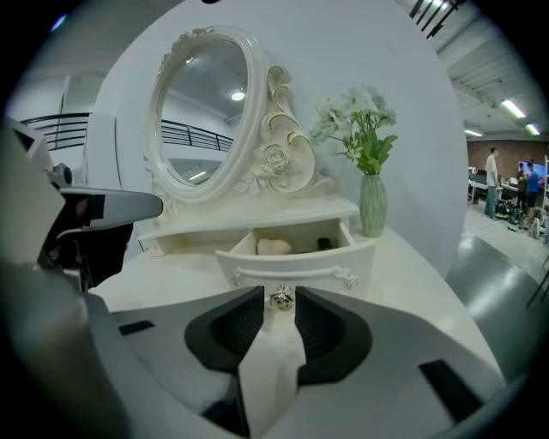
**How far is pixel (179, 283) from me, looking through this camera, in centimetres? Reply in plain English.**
Pixel (179, 283) appears at a camera distance of 21.8cm.

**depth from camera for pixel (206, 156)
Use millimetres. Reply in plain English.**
The distance from the camera to pixel (206, 156) is 3850mm.

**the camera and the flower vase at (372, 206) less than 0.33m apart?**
Yes

